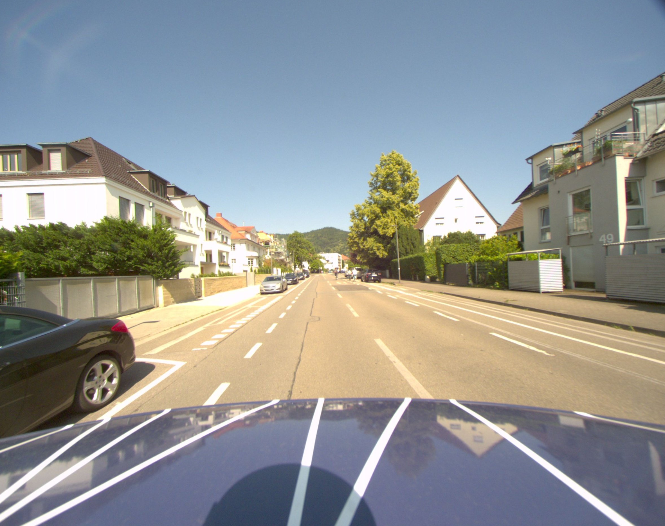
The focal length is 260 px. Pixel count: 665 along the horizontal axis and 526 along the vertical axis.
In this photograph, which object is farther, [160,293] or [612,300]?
[160,293]

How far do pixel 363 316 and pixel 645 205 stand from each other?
14.5m

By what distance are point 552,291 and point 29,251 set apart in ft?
77.9

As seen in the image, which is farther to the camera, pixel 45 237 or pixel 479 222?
pixel 479 222

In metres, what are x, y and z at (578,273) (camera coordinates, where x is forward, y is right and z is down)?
(14.21, 13.00, 0.56)

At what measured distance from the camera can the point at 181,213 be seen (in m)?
24.9

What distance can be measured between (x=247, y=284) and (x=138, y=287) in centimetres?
1573

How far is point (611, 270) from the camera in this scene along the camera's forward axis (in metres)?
9.44

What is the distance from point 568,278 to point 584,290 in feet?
3.19

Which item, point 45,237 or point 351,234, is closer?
point 45,237

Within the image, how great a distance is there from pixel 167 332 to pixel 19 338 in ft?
20.0

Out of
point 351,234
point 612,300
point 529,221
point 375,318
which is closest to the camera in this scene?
point 375,318

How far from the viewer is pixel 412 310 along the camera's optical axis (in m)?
10.4

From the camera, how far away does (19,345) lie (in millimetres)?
2454

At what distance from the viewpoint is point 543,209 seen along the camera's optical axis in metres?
18.1

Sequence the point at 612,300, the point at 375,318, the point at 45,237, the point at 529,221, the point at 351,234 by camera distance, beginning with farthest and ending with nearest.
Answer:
the point at 351,234
the point at 529,221
the point at 45,237
the point at 612,300
the point at 375,318

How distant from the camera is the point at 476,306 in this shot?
1166 cm

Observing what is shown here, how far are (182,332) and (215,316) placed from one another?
266cm

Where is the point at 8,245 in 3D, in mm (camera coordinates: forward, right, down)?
(10573, -14191, -757)

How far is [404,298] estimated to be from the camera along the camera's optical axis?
48.2 feet

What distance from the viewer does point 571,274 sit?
47.7 feet

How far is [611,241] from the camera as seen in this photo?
12.6 meters

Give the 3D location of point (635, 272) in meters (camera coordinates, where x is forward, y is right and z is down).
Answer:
(8.78, 9.80, 0.31)
